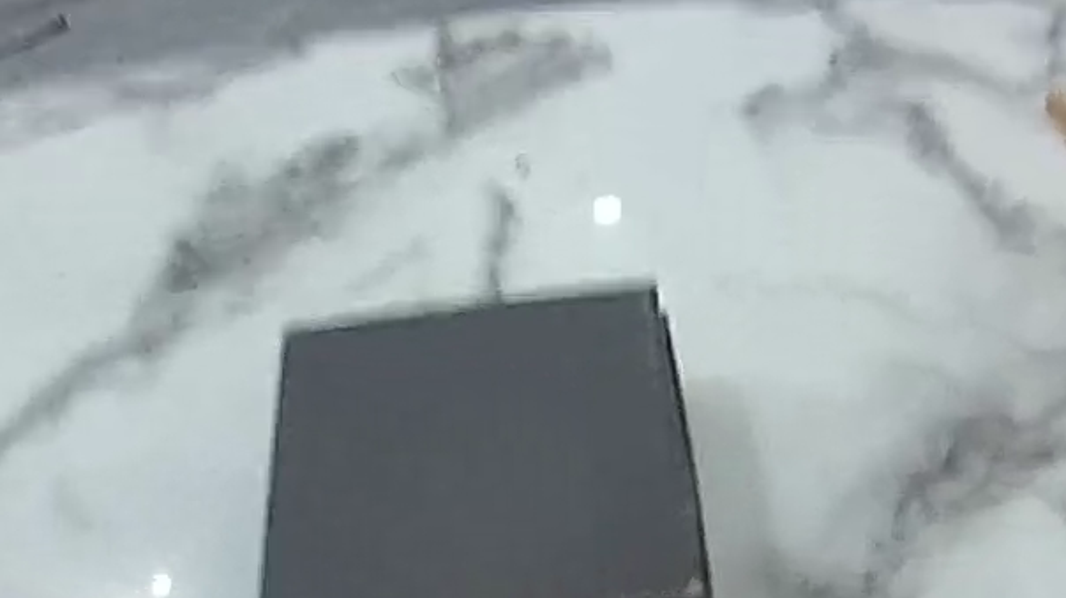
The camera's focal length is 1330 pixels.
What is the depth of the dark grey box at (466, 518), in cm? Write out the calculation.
Actual size ≈ 7.3 cm
Opposite edges: (264, 543), (698, 490)
Size in the image = √((698 − 264)² + (543 − 490)²) = 437 px
Distance = focal length × actual size ÷ size in the image = 1330 × 7.3 ÷ 437 = 22.2 cm
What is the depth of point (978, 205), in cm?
29.5
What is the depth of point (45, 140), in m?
0.370
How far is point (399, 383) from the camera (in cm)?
23.8
